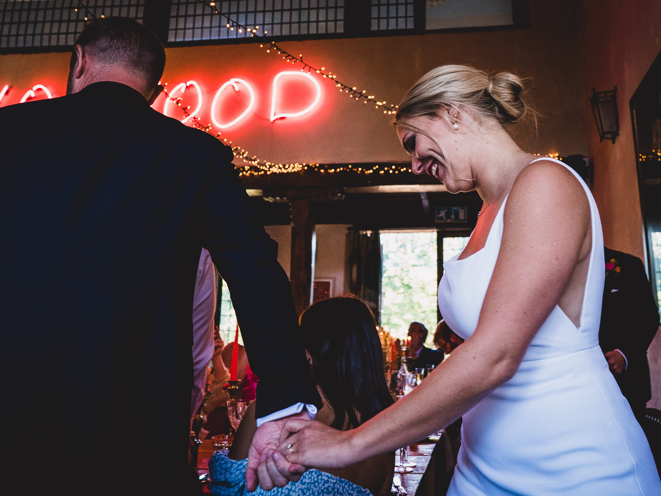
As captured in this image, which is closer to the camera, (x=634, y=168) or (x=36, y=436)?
(x=36, y=436)

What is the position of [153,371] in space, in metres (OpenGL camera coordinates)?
(-0.33, -0.23, -1.02)

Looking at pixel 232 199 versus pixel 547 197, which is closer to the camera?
pixel 547 197

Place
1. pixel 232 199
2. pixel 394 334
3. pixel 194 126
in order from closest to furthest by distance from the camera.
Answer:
pixel 232 199, pixel 194 126, pixel 394 334

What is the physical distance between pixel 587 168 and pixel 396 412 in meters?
5.73

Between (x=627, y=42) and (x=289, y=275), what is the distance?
528cm

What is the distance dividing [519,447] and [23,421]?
89 centimetres

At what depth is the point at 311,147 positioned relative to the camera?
680cm

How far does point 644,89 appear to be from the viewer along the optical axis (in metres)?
3.55

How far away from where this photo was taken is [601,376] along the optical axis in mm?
1022

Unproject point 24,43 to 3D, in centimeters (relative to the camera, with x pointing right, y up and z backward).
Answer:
(-430, 288, -760)

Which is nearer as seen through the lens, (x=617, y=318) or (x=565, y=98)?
(x=617, y=318)

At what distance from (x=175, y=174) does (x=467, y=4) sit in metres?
6.55

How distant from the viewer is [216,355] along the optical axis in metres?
4.57

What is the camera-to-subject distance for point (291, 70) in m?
6.92

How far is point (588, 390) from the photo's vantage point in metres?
1.00

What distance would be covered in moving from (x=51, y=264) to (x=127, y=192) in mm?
198

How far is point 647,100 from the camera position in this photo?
351 cm

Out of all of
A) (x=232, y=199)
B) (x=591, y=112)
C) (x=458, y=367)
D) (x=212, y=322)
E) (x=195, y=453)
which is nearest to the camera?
(x=458, y=367)

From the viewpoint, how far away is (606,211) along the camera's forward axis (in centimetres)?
514

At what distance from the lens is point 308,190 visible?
678 cm

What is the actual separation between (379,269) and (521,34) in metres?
4.27

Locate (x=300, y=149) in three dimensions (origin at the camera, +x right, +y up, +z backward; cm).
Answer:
(-38, 123, -683)
